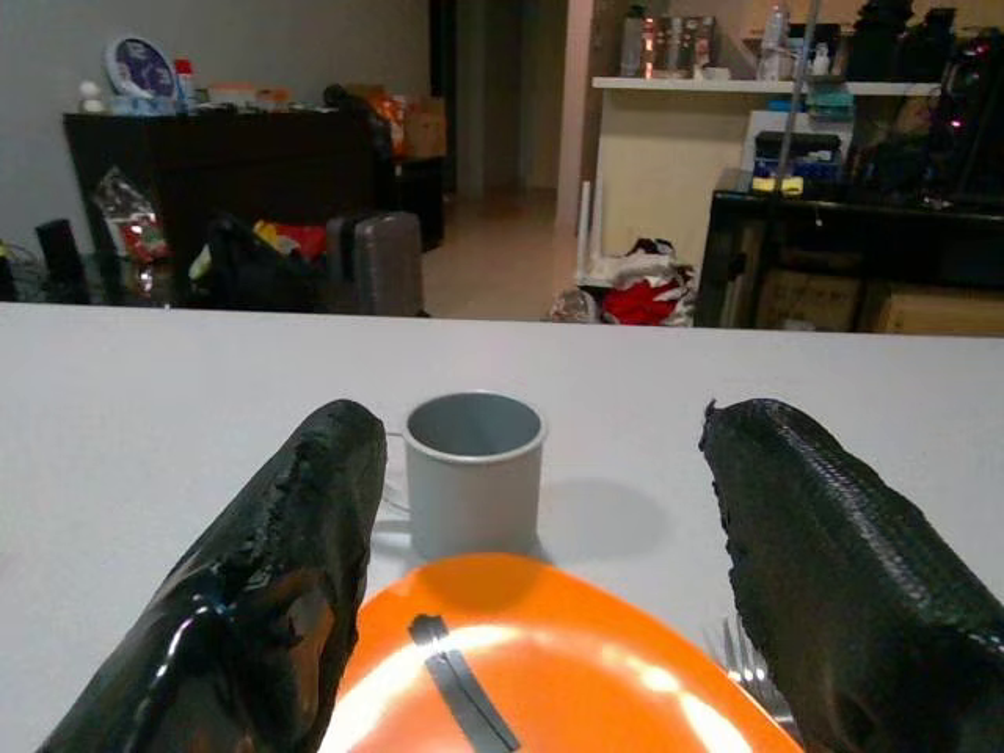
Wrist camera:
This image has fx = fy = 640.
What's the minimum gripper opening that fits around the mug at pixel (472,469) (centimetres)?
7.2 centimetres.
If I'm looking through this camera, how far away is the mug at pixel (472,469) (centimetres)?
32.7 centimetres.
